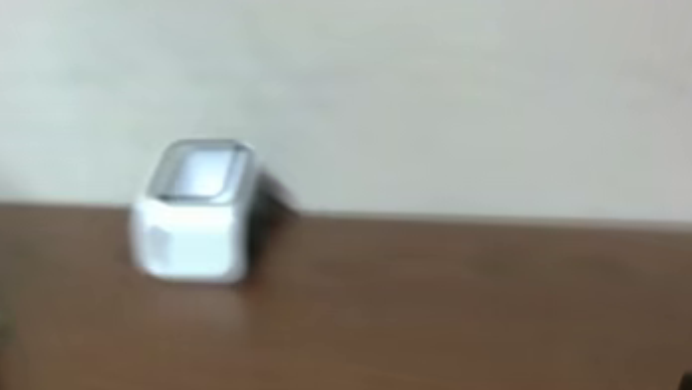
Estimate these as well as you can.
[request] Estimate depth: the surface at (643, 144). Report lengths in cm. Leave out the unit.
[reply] 57
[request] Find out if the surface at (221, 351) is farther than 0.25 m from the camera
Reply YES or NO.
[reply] YES.
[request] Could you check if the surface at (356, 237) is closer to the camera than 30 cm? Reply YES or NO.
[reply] NO.
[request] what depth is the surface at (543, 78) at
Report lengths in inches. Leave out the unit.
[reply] 22
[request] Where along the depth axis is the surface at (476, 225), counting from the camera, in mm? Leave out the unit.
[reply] 605
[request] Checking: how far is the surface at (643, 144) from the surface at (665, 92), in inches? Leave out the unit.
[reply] 2
